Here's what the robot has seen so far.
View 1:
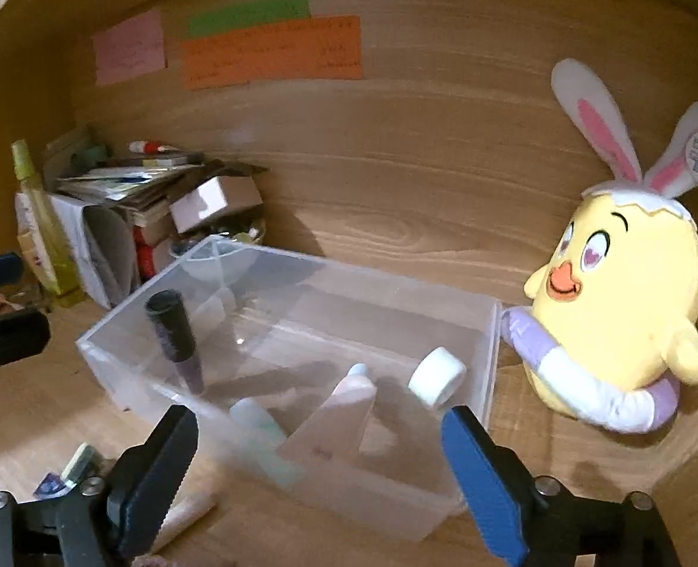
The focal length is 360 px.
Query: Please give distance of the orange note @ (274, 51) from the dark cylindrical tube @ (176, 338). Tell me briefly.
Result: The distance is about 28.7 centimetres.
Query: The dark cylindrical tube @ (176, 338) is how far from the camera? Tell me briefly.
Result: Around 22.0 centimetres.
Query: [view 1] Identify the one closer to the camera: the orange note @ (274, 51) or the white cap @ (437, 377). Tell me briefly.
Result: Closer: the white cap
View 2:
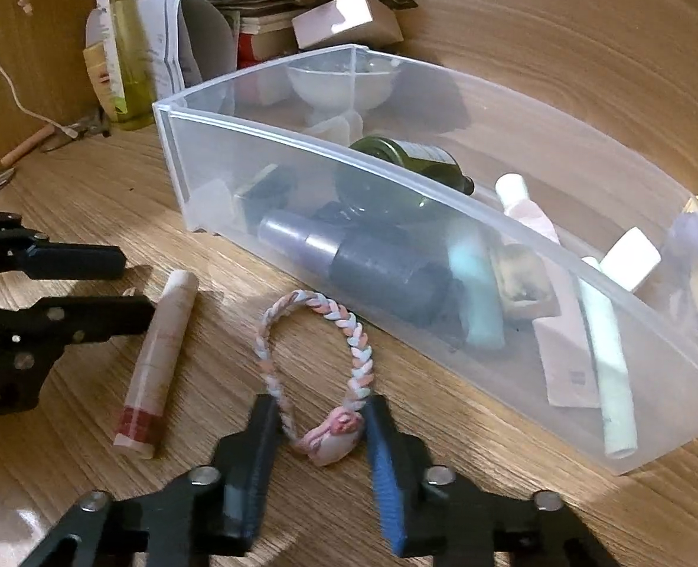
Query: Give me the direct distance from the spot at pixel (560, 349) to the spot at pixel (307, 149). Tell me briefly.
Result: Straight line: 10.0 centimetres.
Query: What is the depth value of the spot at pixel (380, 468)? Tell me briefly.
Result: Somewhere near 9.2 centimetres.
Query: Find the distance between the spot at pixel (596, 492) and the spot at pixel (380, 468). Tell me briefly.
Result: The distance is about 10.0 centimetres.
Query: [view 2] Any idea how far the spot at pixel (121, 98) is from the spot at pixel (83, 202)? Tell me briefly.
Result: approx 14.3 centimetres
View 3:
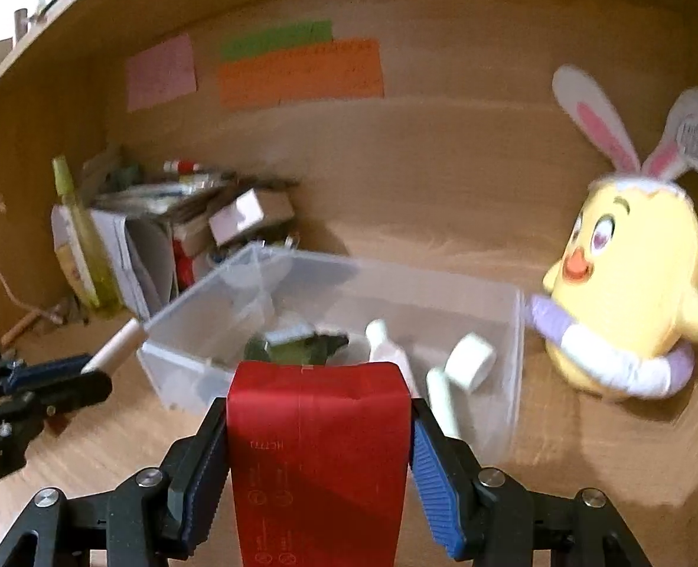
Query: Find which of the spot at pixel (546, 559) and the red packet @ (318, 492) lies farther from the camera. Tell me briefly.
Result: The spot at pixel (546, 559), by depth.
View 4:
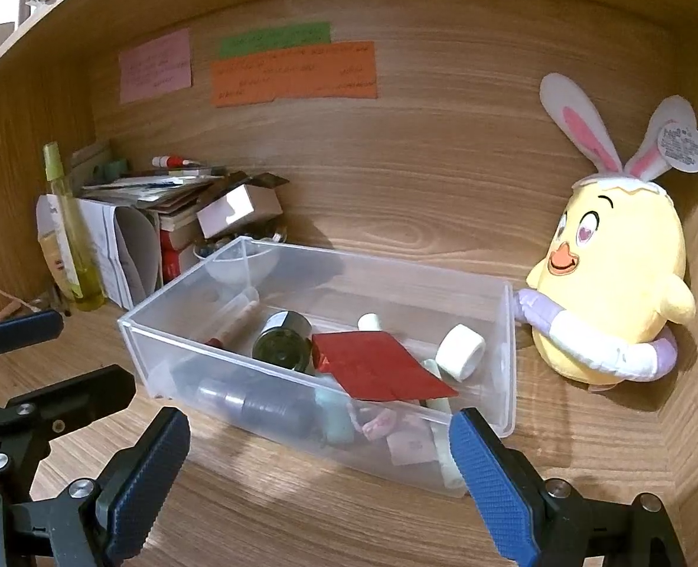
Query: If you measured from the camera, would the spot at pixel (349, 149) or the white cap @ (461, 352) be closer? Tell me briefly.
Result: The white cap @ (461, 352).
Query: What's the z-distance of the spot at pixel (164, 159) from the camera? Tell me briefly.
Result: The depth is 44.4 centimetres.
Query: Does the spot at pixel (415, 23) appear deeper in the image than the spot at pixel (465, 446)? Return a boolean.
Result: true
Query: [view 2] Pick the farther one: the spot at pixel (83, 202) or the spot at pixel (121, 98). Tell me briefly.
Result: The more distant is the spot at pixel (121, 98).
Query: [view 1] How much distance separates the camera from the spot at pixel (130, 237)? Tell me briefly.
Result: It's roughly 34.7 centimetres from the lens.
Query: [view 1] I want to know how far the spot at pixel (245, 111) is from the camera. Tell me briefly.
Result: The depth is 35.4 centimetres.
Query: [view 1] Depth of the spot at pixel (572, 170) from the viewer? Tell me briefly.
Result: Close to 27.3 centimetres.
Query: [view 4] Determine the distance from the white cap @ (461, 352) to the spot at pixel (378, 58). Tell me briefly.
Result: That's roughly 29.7 centimetres.
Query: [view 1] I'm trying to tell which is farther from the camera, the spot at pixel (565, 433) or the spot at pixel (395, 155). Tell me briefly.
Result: The spot at pixel (395, 155), it's more distant.
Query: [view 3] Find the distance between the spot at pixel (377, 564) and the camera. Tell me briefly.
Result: 10.0 centimetres.
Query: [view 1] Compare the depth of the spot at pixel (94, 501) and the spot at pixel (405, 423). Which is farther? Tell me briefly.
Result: I'd go with the spot at pixel (405, 423).
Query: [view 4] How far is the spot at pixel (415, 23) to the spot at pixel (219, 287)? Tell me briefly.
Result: Best guess: 33.2 centimetres.
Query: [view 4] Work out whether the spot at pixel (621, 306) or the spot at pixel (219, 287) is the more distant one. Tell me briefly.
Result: The spot at pixel (219, 287) is the farther one.
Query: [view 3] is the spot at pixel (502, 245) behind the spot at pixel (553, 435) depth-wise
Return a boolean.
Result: true
